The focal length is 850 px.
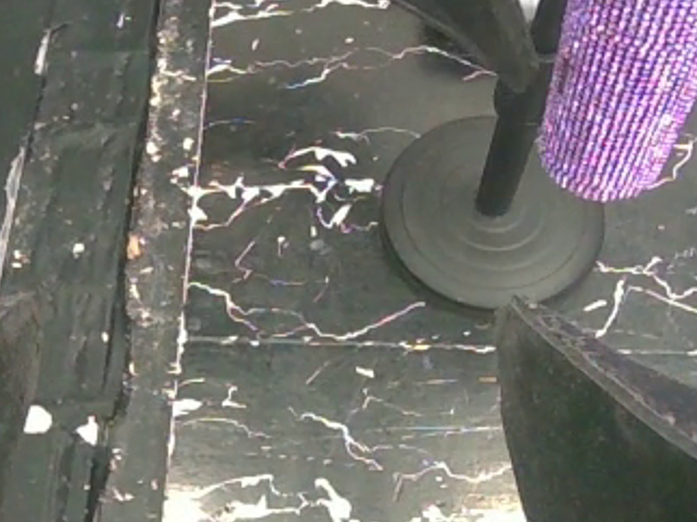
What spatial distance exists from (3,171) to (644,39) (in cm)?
36.3

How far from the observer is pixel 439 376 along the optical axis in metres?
0.405

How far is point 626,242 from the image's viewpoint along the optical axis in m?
0.429

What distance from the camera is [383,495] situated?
385 millimetres

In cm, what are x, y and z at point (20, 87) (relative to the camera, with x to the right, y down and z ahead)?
(-19.1, -10.1, 47.2)

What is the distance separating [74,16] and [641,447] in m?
0.476

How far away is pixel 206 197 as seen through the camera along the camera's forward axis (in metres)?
0.443

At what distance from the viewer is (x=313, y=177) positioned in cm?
44.6

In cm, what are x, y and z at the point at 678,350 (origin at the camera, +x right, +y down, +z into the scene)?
(15.2, 4.1, 40.8)

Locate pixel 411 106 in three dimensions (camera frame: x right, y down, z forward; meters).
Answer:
(0.034, -0.084, 0.462)

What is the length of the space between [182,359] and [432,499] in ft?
0.437

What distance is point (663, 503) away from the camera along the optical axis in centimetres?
9.1

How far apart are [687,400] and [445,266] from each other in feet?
1.012

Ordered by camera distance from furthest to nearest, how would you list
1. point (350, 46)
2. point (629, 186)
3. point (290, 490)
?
point (350, 46), point (290, 490), point (629, 186)

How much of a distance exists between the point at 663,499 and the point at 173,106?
1.370ft

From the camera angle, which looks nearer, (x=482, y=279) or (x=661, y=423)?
(x=661, y=423)

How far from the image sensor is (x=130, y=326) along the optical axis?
42.3cm

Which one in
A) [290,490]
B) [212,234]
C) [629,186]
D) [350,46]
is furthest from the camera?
[350,46]

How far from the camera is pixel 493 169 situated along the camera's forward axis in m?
0.376

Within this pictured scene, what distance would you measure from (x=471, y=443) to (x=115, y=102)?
267mm

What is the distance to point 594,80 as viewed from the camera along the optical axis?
0.709 ft

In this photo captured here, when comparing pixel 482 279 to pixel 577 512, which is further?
pixel 482 279

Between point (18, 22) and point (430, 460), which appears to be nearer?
point (430, 460)
